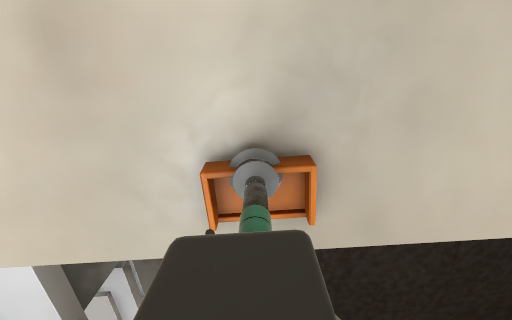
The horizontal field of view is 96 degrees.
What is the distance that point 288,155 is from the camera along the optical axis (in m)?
0.196

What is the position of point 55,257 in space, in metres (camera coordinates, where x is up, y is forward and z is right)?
(-0.100, 0.237, -0.206)

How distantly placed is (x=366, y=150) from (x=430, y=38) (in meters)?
0.089

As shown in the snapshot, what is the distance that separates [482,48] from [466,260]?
172.7cm

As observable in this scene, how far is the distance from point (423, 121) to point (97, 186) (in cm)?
28.2

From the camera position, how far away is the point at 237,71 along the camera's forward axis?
17.1 centimetres

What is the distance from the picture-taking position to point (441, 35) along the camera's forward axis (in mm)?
163

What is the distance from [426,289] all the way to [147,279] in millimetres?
1612

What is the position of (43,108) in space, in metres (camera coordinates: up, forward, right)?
(0.040, 0.181, -0.167)

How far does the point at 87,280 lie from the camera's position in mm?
599

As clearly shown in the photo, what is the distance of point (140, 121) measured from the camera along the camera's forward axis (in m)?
0.185

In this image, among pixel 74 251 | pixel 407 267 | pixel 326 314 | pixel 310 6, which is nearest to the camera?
pixel 326 314

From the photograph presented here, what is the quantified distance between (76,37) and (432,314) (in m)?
2.172

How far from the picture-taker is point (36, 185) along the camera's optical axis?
20.6 cm

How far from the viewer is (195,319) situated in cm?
3.4

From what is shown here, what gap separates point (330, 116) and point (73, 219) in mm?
253

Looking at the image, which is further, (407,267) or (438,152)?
(407,267)

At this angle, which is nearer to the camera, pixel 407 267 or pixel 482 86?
pixel 482 86

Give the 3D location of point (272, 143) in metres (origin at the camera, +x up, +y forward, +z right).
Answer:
(0.014, 0.192, 0.014)

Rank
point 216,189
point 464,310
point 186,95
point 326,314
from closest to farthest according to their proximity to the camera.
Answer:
1. point 326,314
2. point 186,95
3. point 216,189
4. point 464,310

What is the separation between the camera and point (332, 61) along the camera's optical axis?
0.554ft

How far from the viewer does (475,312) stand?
4.967 ft

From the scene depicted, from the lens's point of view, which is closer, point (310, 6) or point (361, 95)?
point (310, 6)
